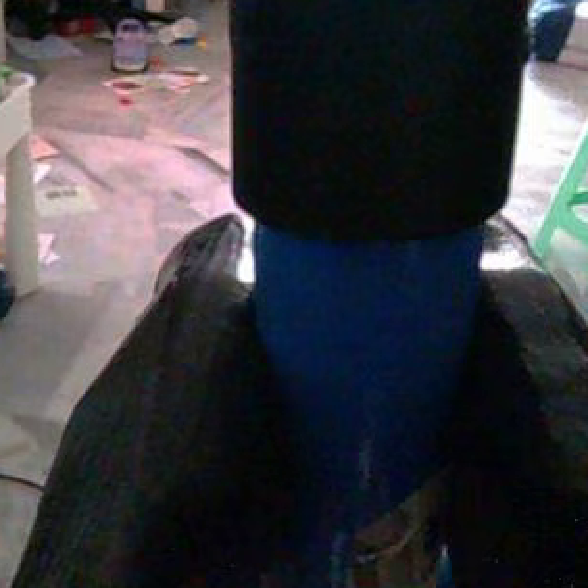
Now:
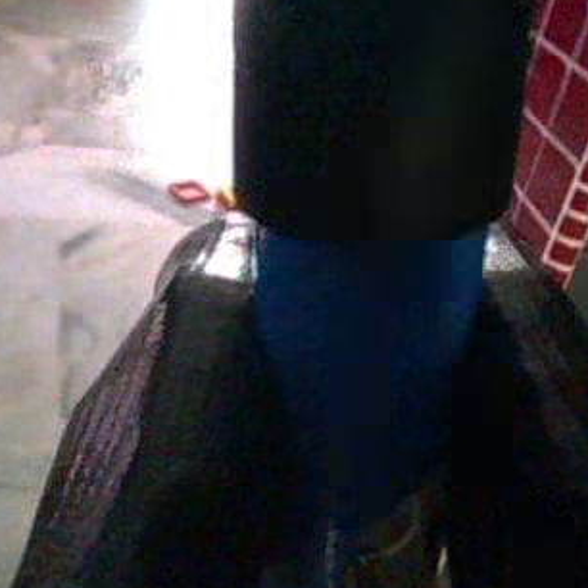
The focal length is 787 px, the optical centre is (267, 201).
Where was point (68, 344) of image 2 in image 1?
hidden
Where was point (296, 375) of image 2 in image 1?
on the gripper
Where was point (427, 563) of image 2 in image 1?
on the gripper
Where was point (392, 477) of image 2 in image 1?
on the gripper
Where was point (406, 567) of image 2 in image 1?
on the gripper
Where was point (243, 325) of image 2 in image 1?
on the gripper
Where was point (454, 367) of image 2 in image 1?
on the gripper
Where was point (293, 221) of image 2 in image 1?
on the gripper
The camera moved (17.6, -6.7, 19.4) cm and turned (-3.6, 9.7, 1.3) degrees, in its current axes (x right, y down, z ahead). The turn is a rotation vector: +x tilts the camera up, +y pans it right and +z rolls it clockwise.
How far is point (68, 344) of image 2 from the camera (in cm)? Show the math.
In image 1: hidden, so can't triangulate
Depth ≈ 121.4 cm
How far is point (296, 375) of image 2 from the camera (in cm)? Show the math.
In image 1: it moves with the camera, so can't triangulate
Depth ≈ 6.8 cm
